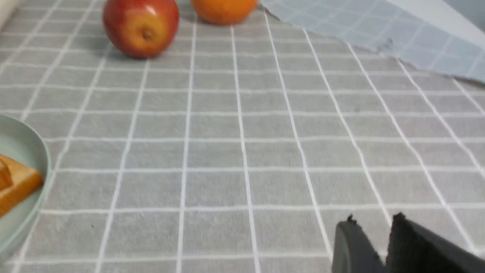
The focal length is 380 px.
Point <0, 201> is 0.018 m above the work surface.
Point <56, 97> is 0.000 m above the work surface.
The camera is 0.207 m above the work surface.
